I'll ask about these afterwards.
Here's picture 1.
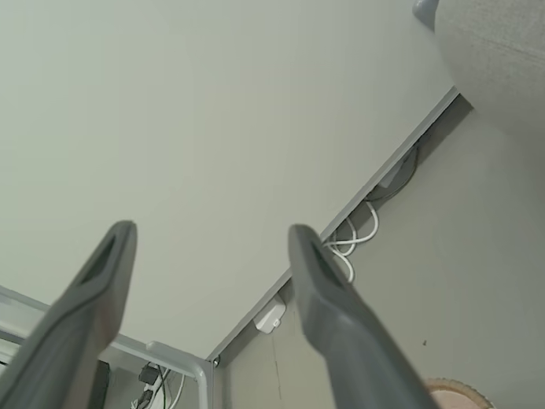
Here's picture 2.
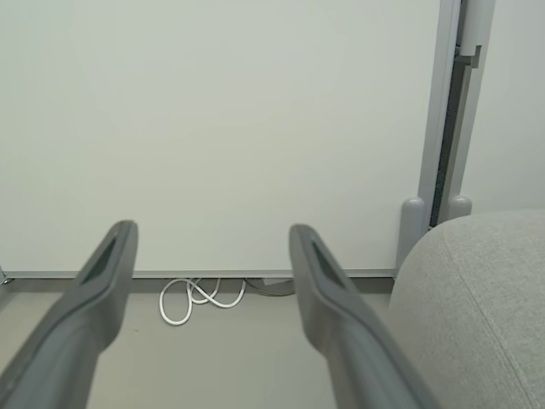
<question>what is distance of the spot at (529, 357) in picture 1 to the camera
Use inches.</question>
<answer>20.2</answer>
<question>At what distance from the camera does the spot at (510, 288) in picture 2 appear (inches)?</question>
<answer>14.2</answer>
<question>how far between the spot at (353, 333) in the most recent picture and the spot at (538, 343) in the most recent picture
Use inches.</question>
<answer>11.8</answer>
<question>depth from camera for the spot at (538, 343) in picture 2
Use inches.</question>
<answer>11.9</answer>
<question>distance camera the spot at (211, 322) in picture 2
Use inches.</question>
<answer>32.0</answer>
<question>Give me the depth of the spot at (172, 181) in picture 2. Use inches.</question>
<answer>29.7</answer>
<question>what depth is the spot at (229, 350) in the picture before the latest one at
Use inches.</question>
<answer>44.3</answer>
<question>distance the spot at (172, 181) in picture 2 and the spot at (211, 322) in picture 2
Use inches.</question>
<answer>12.4</answer>
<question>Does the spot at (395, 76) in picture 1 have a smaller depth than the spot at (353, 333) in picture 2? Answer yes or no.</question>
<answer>No.</answer>
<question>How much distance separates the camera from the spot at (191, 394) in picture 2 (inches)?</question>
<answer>25.8</answer>
